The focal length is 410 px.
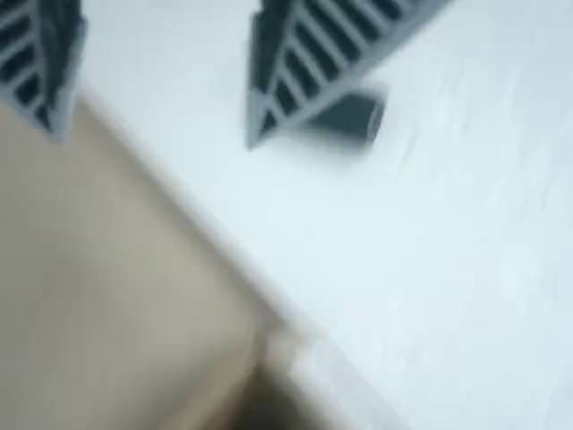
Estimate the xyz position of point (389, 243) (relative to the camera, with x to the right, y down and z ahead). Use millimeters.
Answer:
(74, 23, 276)

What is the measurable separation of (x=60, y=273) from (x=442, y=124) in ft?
0.877

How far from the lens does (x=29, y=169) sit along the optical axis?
23.4 centimetres

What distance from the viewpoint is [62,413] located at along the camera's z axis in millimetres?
225

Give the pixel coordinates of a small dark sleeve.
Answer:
(352, 116)

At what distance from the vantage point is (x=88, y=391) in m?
0.228

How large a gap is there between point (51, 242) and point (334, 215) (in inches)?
6.72

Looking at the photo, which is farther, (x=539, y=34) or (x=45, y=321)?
(x=539, y=34)

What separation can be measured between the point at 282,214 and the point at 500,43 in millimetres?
216

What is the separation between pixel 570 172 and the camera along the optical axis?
312 mm

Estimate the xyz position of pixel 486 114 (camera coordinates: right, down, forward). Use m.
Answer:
(0.152, -0.070, 0.302)

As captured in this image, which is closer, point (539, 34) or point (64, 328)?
point (64, 328)

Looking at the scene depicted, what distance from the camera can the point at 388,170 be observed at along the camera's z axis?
281 millimetres

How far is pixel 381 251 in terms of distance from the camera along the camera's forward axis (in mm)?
275

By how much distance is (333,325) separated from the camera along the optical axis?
0.263 metres

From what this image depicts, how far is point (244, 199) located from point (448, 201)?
0.475 feet

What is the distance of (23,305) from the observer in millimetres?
226

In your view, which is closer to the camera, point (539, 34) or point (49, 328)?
point (49, 328)
